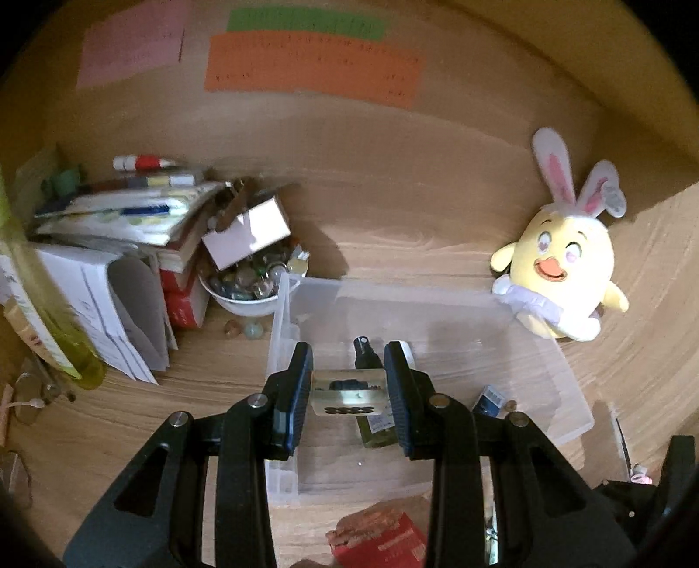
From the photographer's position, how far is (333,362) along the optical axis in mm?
241

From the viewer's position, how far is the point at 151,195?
0.489 feet

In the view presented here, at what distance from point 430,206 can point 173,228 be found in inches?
10.69

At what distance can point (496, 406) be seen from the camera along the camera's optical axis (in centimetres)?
21.1

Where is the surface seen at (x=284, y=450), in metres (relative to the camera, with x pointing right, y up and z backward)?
(-0.018, -0.047, -0.063)

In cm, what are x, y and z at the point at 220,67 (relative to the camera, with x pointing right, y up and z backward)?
(-11.8, 19.7, -16.6)

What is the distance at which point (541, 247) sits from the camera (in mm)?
274

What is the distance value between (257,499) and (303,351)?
0.07 metres

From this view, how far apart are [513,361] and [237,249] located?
0.31 meters

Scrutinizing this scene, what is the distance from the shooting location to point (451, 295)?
23.1cm

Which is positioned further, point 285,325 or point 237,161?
point 237,161

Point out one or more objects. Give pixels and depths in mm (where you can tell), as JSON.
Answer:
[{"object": "plastic bin", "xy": [542, 372], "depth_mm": 210}, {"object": "plush chick", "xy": [564, 271], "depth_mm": 243}, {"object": "small clear block", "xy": [348, 390]}]

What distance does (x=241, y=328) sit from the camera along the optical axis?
249 millimetres

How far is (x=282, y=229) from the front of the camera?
215mm

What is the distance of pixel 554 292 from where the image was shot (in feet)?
0.82

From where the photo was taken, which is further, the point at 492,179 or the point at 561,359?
the point at 492,179

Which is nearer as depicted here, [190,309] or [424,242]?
[190,309]

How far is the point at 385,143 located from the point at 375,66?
8.3 cm
